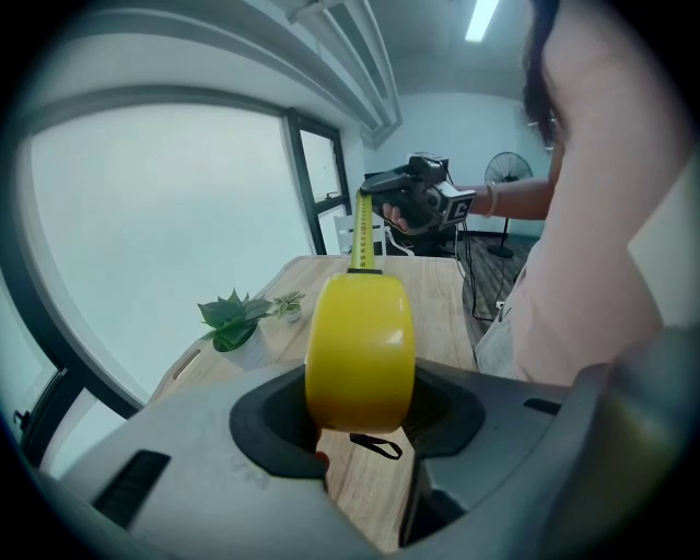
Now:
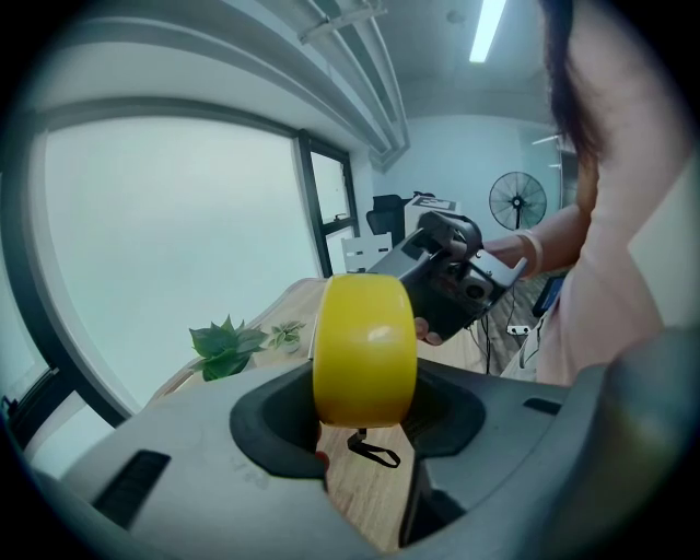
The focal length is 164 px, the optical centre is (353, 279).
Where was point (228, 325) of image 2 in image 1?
[234, 297]
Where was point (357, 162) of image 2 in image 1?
[347, 139]
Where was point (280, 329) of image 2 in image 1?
[282, 300]
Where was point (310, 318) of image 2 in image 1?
[308, 291]
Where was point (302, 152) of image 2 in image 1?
[291, 131]
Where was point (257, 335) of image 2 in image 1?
[263, 303]
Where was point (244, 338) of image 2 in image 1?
[250, 307]
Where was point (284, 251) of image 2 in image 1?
[278, 231]
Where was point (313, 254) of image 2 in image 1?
[306, 232]
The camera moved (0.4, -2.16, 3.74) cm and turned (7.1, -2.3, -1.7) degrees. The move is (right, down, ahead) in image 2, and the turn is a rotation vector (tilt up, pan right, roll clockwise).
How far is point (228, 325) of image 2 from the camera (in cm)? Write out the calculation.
Same point in image 1: (234, 297)
Lens distortion: too large to triangulate
Depth by eye ≈ 28.2 cm
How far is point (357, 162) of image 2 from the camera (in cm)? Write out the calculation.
Same point in image 1: (347, 139)
Lens distortion: too large to triangulate
Depth by eye ≈ 178.5 cm
